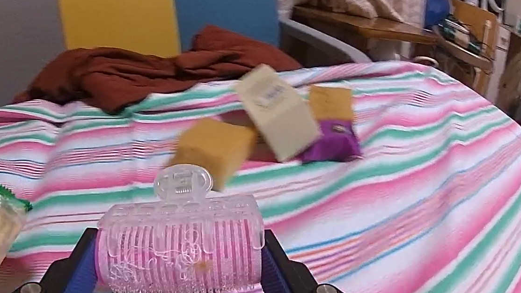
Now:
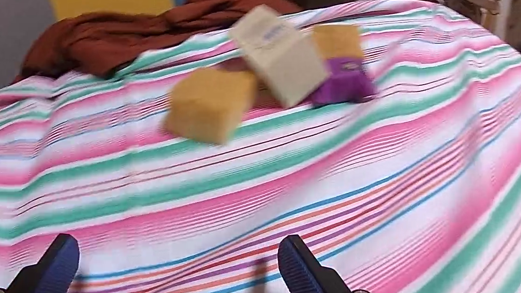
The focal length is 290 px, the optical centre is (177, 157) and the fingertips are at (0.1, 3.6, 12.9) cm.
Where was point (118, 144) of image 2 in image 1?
[122, 179]
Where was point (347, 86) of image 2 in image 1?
[336, 147]
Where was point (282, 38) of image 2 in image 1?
[281, 99]
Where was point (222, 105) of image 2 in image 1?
[221, 155]
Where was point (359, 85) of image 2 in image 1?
[346, 146]
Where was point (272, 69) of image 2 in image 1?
[269, 127]
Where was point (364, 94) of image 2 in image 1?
[351, 153]
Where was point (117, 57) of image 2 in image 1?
[126, 95]
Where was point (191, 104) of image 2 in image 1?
[192, 151]
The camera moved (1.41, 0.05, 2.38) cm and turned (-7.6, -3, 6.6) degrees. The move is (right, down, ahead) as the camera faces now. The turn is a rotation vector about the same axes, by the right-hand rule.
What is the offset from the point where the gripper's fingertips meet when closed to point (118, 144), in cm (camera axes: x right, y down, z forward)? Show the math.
Match in image 1: (122, 179)
Lens distortion: small
With the camera's turn undone = (122, 179) rotated by (7.6, 3, -6.6) degrees = (138, 146)
Disparity in x = 138 − 118 = 20 px
Pixels from centre = 138 − 177 = -39 px
Depth = (focal length × move right − pixels from centre × move ahead) / disparity = (290 × 1.41 − (-39) × 2.38) / 20 = (408.9 − (-92.82)) / 20 = 501.72 / 20 = 25.1 cm
Right of the camera = (x − centre x) × depth / focal length = (118 − 177) × 25.1 / 290 = -5.1 cm
Down from the camera = (y − centre y) × depth / focal length = (144 − 157) × 25.1 / 290 = -1.1 cm
From the fingertips = (right, down, depth) − fingertips = (-5.1, -1.1, 25.1) − (0.1, 3.6, 12.9) = (-5.2, -4.7, 12.2) cm
If I closed now, would that point be between the fingertips? no
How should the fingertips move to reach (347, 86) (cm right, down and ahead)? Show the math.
Match in image 1: (336, 147)
Lens distortion: too large to triangulate
Depth by eye ≈ 21.3 cm
Right of the camera ≈ 14.7 cm
Down from the camera ≈ -6.1 cm
From the fingertips = (right, down, depth) − fingertips = (14.7, -6.1, 21.3) − (0.1, 3.6, 12.9) = (14.6, -9.7, 8.4) cm
If I closed now, would that point be between the fingertips? no
